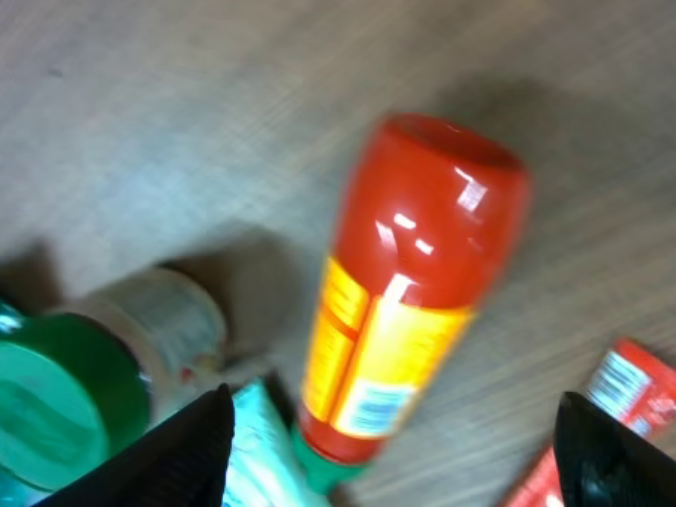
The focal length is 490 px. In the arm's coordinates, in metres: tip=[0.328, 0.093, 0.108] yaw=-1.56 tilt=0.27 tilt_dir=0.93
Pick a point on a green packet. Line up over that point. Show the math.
Green packet: at (266, 483)
Spot straight below the gripper: (436, 296)
Error right in the image ≈ -0.087 m
Error up in the image ≈ -0.125 m
Image right, in the arm's axes = (cos(yaw), sin(yaw)) = (cos(-1.56), sin(-1.56)) = (0.011, -1.000)
Image up, in the arm's axes = (-sin(yaw), cos(yaw)) = (1.000, 0.011)
Move = error right × image right + error up × image up = -0.087 × (0.011, -1.000) + (-0.125) × (1.000, 0.011) = (-0.126, 0.086) m
Goal = tip + move = (0.328, 0.093) + (-0.126, 0.086) = (0.202, 0.179) m
Distance to move = √((-0.126)² + 0.086²) = 0.153 m
Lined up already (within 0.02 m)? 0.153 ≥ 0.02, so no
